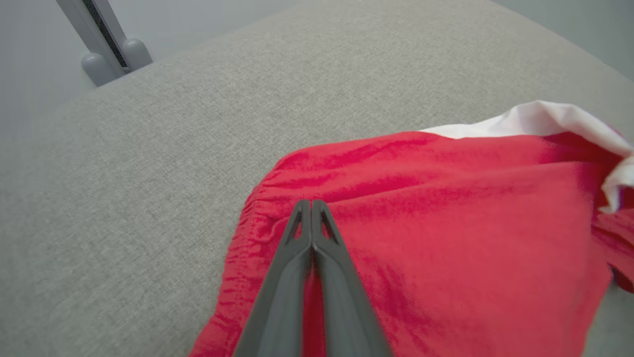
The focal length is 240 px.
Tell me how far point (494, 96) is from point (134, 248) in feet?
0.944

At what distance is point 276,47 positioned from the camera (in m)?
0.244

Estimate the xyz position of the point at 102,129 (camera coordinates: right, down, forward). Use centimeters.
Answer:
(-15.6, -4.3, 16.9)

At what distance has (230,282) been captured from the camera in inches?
4.59

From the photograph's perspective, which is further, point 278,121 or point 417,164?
point 278,121

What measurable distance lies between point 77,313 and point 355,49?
0.294m

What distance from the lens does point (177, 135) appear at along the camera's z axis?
0.170 m

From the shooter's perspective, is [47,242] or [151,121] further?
[151,121]

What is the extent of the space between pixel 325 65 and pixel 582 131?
7.96 inches

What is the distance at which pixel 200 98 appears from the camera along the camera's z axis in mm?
192

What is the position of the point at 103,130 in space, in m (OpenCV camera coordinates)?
(-0.154, -0.042, 0.169)

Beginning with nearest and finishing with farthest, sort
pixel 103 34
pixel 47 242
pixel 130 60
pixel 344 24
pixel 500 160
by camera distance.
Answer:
pixel 47 242
pixel 500 160
pixel 344 24
pixel 103 34
pixel 130 60

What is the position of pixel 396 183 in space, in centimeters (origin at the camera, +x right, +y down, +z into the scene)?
(4.6, -0.3, 14.3)

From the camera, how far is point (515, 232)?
0.431 ft

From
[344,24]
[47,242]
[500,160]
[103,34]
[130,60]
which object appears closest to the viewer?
[47,242]

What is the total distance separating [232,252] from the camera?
0.413 feet

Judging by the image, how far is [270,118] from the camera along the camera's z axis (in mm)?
186

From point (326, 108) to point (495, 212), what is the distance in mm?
139

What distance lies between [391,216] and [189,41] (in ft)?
1.944

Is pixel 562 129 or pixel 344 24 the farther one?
pixel 344 24

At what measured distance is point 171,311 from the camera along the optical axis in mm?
113

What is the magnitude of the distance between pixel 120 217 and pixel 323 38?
249mm

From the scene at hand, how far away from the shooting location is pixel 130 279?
0.388 feet
